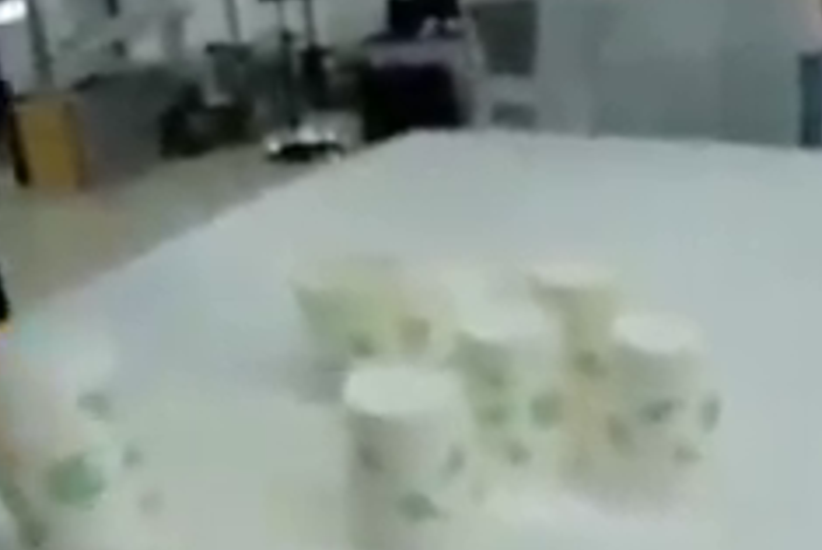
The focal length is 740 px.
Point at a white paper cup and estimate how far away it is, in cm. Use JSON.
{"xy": [411, 481], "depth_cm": 29.9}
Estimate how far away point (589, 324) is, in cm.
38.1
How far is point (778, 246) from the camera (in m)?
0.624
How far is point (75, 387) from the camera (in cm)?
23.1
